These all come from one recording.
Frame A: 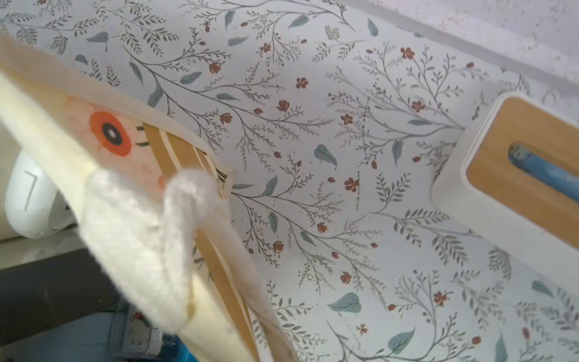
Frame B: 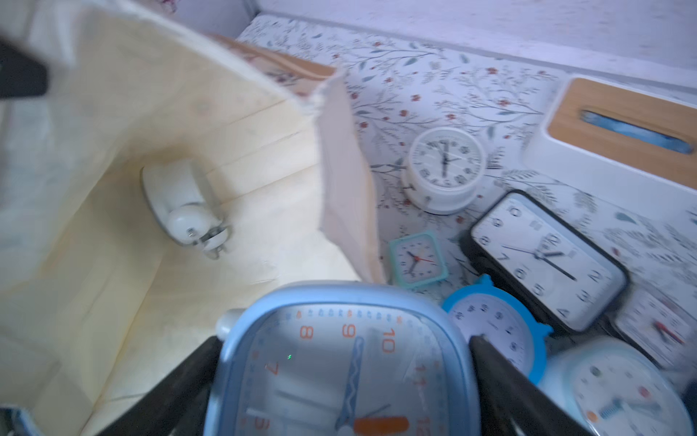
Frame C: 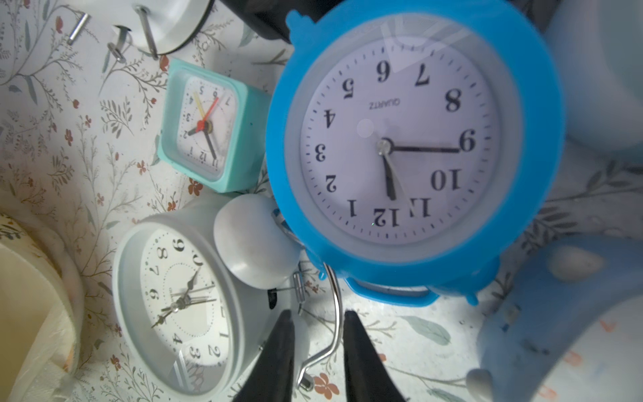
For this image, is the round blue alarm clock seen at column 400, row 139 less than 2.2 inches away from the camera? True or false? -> false
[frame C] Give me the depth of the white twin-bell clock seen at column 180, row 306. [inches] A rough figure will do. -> 5
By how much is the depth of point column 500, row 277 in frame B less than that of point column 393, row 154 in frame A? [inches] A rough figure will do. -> 5
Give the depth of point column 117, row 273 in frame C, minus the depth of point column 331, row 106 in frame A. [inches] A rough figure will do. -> -11
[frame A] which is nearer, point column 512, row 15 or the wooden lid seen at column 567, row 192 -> wooden lid seen at column 567, row 192
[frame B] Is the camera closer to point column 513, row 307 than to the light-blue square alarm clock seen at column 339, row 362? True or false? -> false
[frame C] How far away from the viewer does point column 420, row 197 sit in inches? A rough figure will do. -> 3
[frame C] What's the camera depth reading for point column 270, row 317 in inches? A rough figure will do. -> 5
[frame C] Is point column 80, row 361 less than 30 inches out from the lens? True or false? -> true
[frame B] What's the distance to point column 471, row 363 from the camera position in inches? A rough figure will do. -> 4
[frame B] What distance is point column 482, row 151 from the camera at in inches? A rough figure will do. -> 13
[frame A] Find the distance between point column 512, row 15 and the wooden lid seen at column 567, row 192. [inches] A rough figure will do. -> 9
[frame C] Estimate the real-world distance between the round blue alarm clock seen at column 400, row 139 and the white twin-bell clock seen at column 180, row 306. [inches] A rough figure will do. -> 6
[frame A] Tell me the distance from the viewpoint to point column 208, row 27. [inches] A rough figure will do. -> 18
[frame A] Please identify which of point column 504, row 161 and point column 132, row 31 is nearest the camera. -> point column 504, row 161
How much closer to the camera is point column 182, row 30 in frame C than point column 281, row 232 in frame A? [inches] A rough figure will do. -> 8
